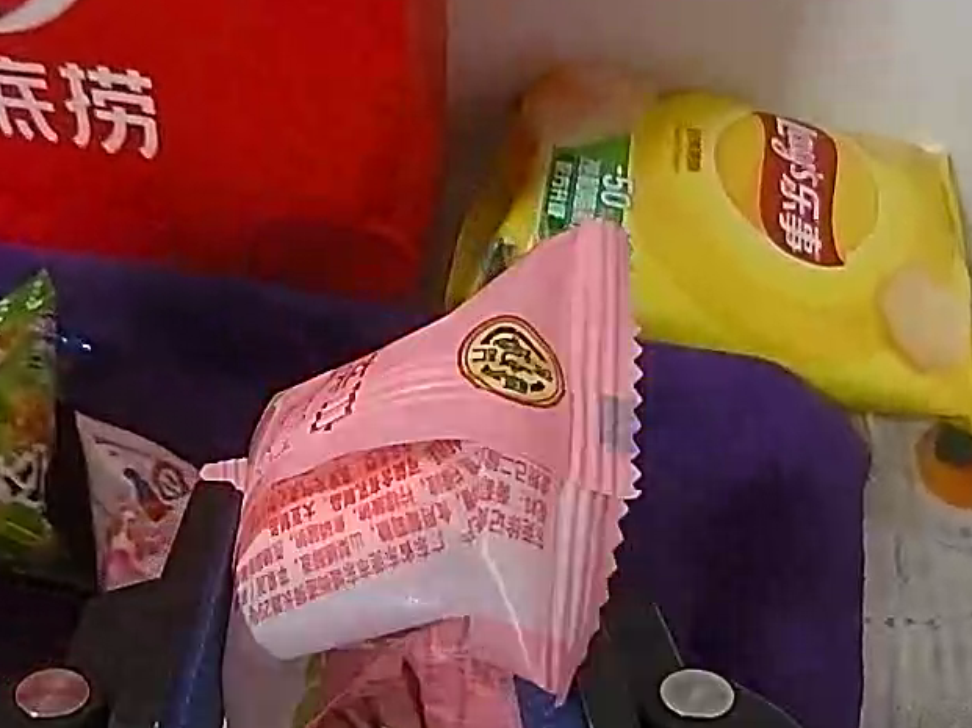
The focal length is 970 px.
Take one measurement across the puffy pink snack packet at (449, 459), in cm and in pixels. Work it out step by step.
Actual size ~ 4.1 cm
Opposite edges: (244, 459), (634, 459)
Size in pixels = 634 - 244 = 390 px
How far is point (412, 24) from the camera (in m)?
0.222
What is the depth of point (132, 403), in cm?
28.0
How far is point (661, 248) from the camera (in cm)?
27.7
